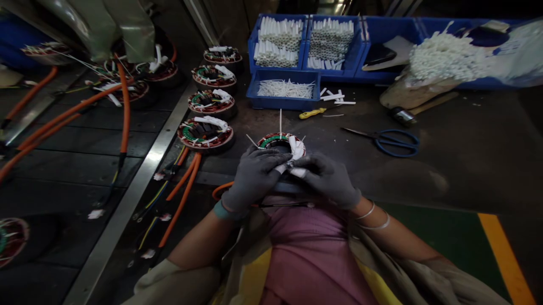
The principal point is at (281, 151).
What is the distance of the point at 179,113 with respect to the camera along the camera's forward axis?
40.8cm

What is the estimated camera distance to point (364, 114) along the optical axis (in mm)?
399

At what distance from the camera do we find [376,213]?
9.64 inches

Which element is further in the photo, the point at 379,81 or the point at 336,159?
the point at 379,81

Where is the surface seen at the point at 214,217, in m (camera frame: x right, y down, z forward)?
(-0.112, 0.147, 0.222)

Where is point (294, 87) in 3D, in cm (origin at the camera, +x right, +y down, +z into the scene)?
(3.8, -26.0, 40.5)

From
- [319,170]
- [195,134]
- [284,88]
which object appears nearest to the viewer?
[319,170]

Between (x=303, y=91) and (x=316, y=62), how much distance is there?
18.9 cm

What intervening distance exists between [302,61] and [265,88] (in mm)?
141

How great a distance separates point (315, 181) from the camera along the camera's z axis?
8.98 inches

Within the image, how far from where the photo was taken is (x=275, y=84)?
1.353 ft

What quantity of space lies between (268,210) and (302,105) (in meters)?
0.440

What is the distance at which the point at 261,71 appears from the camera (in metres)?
0.416

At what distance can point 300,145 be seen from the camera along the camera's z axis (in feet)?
0.986

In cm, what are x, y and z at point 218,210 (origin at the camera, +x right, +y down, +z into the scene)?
(-10.7, 13.2, 22.4)

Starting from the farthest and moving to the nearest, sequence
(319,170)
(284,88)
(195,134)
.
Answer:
(284,88) > (195,134) > (319,170)

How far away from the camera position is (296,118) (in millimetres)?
395

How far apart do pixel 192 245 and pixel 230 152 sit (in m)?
0.249

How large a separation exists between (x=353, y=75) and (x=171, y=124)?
57.0 cm

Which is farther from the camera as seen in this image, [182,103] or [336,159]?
[182,103]

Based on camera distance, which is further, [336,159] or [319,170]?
[336,159]

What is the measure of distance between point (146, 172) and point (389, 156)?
63.7cm

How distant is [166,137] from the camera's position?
0.382 metres
